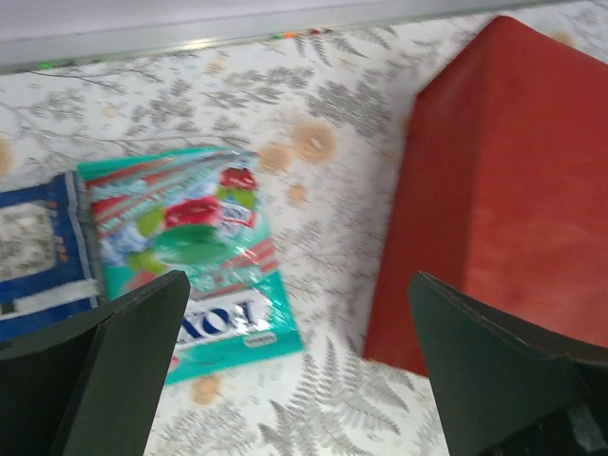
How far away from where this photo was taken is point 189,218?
0.897 feet

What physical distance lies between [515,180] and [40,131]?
0.348 m

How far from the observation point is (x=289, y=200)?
0.325 meters

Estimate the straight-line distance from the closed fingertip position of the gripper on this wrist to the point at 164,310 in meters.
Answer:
0.051

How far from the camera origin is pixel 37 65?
0.294 m

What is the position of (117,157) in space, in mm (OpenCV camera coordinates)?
(-152, -61, 295)

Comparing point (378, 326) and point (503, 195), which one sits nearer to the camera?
point (503, 195)

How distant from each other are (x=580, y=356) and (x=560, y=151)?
23.1cm

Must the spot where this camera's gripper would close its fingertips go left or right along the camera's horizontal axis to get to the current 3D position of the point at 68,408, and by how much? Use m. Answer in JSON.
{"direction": "left", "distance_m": 0.046}

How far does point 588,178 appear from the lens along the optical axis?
243mm

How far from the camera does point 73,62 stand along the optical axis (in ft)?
0.989

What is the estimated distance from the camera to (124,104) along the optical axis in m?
0.304

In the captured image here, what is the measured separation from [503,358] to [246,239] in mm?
223

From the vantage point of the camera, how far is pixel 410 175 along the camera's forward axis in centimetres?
33.0

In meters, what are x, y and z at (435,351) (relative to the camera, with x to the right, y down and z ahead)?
(0.043, 0.039, 0.123)

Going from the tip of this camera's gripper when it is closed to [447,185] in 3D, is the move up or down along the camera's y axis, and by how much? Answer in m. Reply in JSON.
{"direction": "up", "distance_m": 0.053}

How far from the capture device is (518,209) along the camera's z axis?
0.231m

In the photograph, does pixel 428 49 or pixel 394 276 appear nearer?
pixel 394 276

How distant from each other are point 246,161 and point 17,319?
0.634 ft

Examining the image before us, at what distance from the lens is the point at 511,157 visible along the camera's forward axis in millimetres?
240

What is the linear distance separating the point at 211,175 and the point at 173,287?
6.55 inches

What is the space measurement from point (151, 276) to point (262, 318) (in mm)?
86

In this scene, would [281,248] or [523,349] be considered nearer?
[523,349]

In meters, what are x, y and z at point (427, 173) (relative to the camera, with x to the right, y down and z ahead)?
(0.099, -0.049, 0.300)

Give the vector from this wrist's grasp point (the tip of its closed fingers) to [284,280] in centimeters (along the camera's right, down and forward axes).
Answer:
(-1.5, 2.1, 16.1)

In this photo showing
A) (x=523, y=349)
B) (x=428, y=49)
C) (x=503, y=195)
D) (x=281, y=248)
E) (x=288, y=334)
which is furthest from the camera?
(x=428, y=49)

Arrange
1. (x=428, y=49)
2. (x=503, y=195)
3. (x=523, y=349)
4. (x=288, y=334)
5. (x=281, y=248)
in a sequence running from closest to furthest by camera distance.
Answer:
(x=523, y=349)
(x=503, y=195)
(x=288, y=334)
(x=281, y=248)
(x=428, y=49)
